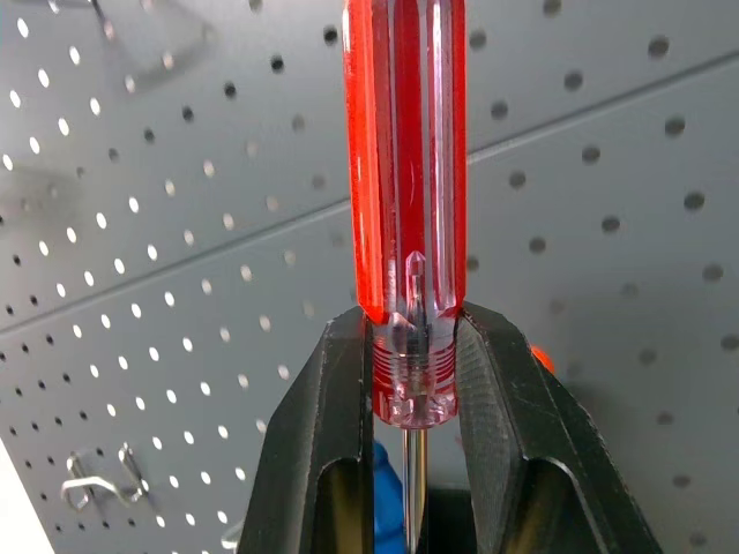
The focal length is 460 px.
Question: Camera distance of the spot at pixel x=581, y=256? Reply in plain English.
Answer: Roughly 17.4 cm from the viewpoint.

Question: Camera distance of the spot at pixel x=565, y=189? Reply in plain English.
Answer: Roughly 17.0 cm from the viewpoint.

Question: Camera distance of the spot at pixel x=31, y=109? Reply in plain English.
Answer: Roughly 24.0 cm from the viewpoint.

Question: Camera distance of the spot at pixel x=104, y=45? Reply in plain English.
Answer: Roughly 21.7 cm from the viewpoint.

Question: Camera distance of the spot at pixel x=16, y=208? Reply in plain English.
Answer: Roughly 25.9 cm from the viewpoint.

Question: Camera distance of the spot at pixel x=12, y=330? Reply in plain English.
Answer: Roughly 28.6 cm from the viewpoint.

